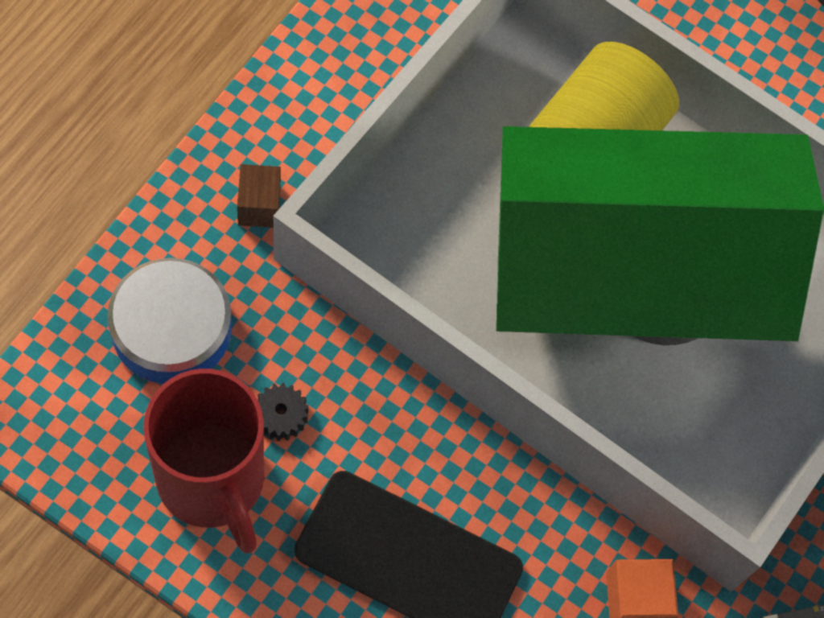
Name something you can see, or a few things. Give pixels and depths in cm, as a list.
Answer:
- block (258, 195): 119.8 cm
- can (169, 319): 115.5 cm

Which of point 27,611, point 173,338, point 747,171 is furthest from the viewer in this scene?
point 27,611

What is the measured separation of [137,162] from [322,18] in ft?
2.372

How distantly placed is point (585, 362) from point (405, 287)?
14.0 cm

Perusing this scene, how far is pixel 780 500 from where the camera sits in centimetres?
113.3

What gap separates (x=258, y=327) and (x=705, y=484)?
335mm

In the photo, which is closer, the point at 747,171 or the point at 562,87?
the point at 747,171

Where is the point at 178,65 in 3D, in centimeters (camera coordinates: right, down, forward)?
(-28.3, -29.4, 202.2)

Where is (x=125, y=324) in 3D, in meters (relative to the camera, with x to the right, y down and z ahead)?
(-0.198, 0.011, 1.151)

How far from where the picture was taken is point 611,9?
1.235m

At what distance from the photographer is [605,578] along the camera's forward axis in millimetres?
1147

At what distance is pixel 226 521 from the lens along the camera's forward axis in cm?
111.4

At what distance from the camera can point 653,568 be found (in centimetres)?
111.2

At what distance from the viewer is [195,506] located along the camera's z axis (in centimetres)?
108.9

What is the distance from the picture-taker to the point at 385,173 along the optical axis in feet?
4.086

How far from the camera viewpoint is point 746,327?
1109 millimetres

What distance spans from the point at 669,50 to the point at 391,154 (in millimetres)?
219

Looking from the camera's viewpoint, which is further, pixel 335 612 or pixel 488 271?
pixel 488 271
